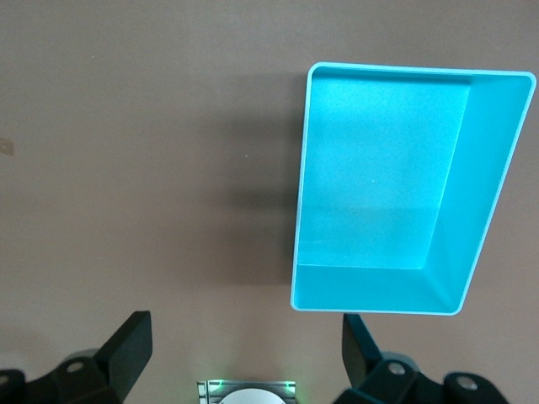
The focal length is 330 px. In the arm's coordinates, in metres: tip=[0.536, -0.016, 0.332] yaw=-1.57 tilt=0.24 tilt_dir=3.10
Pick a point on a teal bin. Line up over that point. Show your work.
Teal bin: at (408, 146)
Going straight down, the gripper lands at: (263, 164)
Gap right in the picture ~ 0.208 m
Gap up in the picture ~ 0.024 m
Picture right, in the arm's axes = (cos(yaw), sin(yaw)) = (cos(-1.57), sin(-1.57)) = (0.001, -1.000)
Picture up, in the arm's axes = (-sin(yaw), cos(yaw)) = (1.000, 0.001)
Move = gap right * picture right + gap up * picture up = 0.208 * (0.001, -1.000) + 0.024 * (1.000, 0.001) = (0.024, -0.208) m
Goal = tip + move = (0.536, -0.016) + (0.024, -0.208) = (0.560, -0.224) m
Distance to move = sqrt(0.024**2 + (-0.208)**2) = 0.209 m
Lined up already (within 0.02 m)? 0.209 >= 0.02, so no
